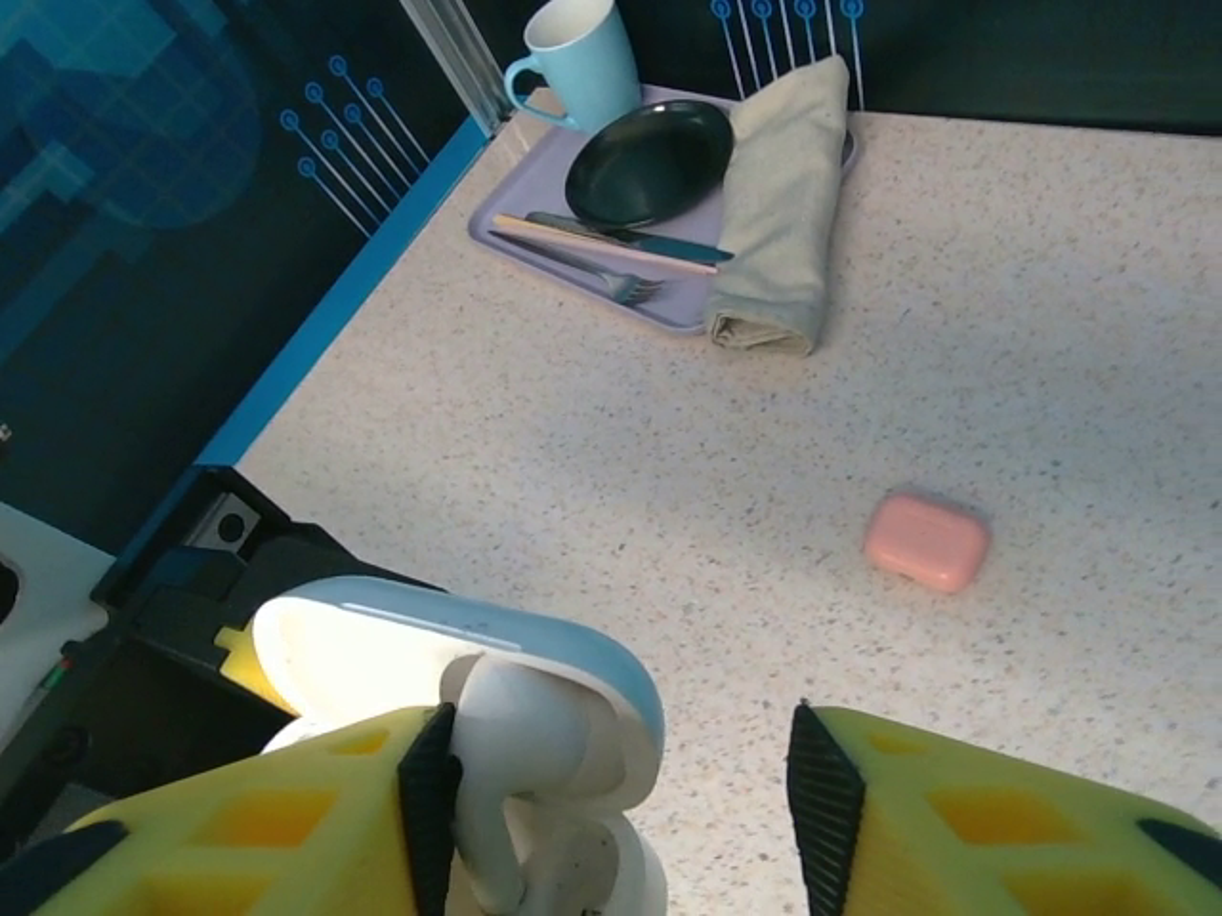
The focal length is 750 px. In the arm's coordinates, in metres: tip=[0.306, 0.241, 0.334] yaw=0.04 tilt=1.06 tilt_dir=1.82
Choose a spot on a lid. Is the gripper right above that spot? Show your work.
Lid: pixel (459, 638)
Where the gripper would land: (624, 743)
Error right in the picture ≈ -0.015 m
Error up in the picture ≈ 0.010 m
Picture right, in the arm's axes = (cos(yaw), sin(yaw)) = (cos(0.04), sin(0.04)) = (0.999, 0.040)
Picture up, in the arm's axes = (-sin(yaw), cos(yaw)) = (-0.040, 0.999)
Move = error right × picture right + error up × picture up = -0.015 × (0.999, 0.040) + 0.010 × (-0.040, 0.999) = (-0.015, 0.009) m
Target = tip + move = (0.306, 0.241) + (-0.015, 0.009) = (0.291, 0.250) m
Length of the move = √((-0.015)² + 0.009²) = 0.017 m
Lined up (within 0.02 m)? 0.017 < 0.02, so yes
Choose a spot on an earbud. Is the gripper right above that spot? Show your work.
Earbud: pixel (516, 745)
Where the gripper would land: (624, 743)
Error right in the picture ≈ -0.008 m
Error up in the picture ≈ -0.003 m
Picture right, in the arm's axes = (cos(yaw), sin(yaw)) = (cos(0.04), sin(0.04)) = (0.999, 0.040)
Picture up, in the arm's axes = (-sin(yaw), cos(yaw)) = (-0.040, 0.999)
Move = error right × picture right + error up × picture up = -0.008 × (0.999, 0.040) + (-0.003) × (-0.040, 0.999) = (-0.008, -0.003) m
Target = tip + move = (0.306, 0.241) + (-0.008, -0.003) = (0.298, 0.238) m
Length of the move = √((-0.008)² + (-0.003)²) = 0.009 m
Lined up (within 0.02 m)? 0.009 < 0.02, so yes
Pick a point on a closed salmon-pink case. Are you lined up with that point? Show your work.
Closed salmon-pink case: pixel (928, 541)
Where the gripper would land: (624, 743)
Error right in the picture ≈ 0.058 m
Error up in the picture ≈ 0.157 m
Picture right, in the arm's axes = (cos(yaw), sin(yaw)) = (cos(0.04), sin(0.04)) = (0.999, 0.040)
Picture up, in the arm's axes = (-sin(yaw), cos(yaw)) = (-0.040, 0.999)
Move = error right × picture right + error up × picture up = 0.058 × (0.999, 0.040) + 0.157 × (-0.040, 0.999) = (0.052, 0.159) m
Target = tip + move = (0.306, 0.241) + (0.052, 0.159) = (0.358, 0.400) m
Length of the move = √(0.052² + 0.159²) = 0.167 m
Lined up (within 0.02 m)? 0.167 ≥ 0.02, so no
